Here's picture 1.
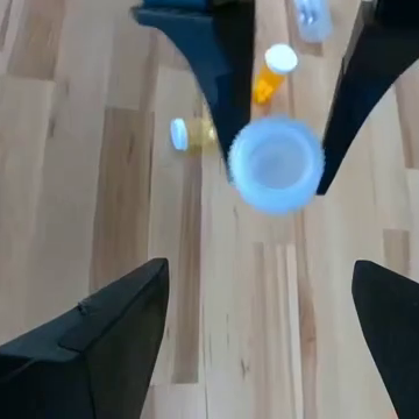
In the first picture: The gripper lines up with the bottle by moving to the right.
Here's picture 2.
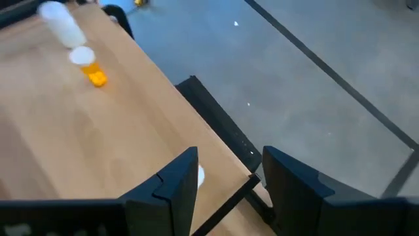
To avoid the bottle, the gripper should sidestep right.
